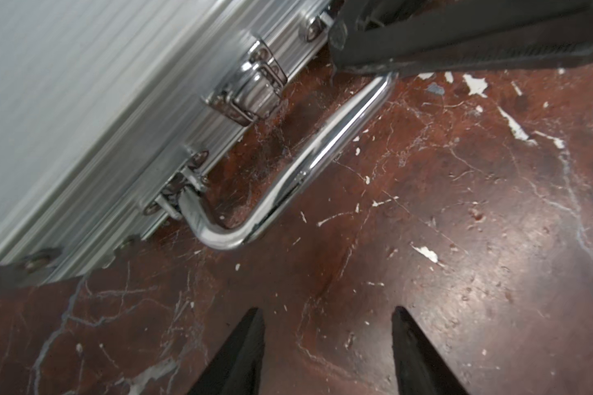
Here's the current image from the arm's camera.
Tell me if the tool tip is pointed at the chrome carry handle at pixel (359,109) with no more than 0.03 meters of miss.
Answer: No.
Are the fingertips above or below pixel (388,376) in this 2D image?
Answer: Above.
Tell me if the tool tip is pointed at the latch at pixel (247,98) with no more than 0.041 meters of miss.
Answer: No.
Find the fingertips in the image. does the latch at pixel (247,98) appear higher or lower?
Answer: Higher.
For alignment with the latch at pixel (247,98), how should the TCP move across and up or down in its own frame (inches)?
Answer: left: 1.2; up: 2.4
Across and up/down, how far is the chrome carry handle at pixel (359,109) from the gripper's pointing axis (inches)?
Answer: right: 0.5; up: 2.3
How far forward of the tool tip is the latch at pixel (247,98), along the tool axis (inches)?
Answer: 1.7
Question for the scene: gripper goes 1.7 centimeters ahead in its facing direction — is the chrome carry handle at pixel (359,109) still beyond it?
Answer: Yes.
